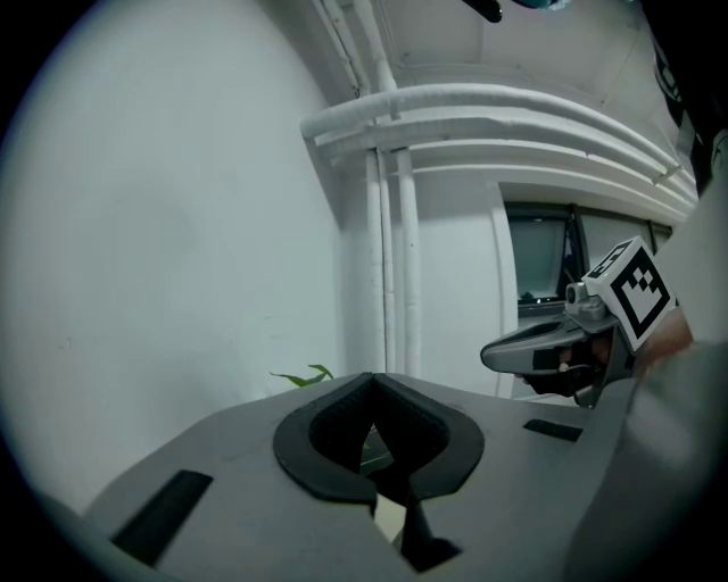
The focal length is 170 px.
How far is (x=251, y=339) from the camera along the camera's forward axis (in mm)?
498

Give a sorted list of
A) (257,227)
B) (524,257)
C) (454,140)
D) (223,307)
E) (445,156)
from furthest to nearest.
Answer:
1. (524,257)
2. (445,156)
3. (454,140)
4. (257,227)
5. (223,307)

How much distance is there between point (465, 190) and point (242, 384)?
1512 mm

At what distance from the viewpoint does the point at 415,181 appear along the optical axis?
1.047 metres

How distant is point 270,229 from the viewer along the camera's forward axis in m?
0.593

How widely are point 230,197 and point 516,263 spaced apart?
191.0 centimetres

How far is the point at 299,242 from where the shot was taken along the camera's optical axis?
0.764 meters

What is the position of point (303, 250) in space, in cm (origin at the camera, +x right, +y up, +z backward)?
(-30.9, 19.0, -78.8)

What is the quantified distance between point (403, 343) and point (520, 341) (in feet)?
2.575

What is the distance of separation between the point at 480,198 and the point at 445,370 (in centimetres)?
113.6

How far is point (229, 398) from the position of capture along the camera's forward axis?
377 mm

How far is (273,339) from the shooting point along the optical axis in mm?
587

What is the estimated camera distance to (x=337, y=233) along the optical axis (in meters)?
1.138

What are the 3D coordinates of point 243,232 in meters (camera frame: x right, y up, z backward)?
(-0.406, 0.190, -0.481)

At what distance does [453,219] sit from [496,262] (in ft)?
1.237

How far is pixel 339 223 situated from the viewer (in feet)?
3.854

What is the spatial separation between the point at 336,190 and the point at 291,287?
81.8 cm

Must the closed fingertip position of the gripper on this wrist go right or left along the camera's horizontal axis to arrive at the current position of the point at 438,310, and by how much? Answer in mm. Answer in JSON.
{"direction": "right", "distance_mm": 422}

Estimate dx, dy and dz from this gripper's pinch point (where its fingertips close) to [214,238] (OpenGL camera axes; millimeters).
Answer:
(-441, 201, -272)

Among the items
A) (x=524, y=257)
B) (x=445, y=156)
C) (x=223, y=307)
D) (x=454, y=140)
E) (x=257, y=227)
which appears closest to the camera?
(x=223, y=307)

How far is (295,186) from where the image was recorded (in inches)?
28.40

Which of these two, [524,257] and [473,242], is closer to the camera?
[473,242]

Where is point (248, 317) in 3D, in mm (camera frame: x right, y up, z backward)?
(-389, -91, -495)

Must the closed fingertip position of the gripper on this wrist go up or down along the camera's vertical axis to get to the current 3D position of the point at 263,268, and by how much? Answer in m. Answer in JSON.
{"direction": "up", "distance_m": 0.130}

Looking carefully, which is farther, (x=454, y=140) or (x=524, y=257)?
(x=524, y=257)

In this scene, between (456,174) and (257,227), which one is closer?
(257,227)

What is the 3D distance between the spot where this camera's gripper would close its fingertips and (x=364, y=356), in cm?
105.5
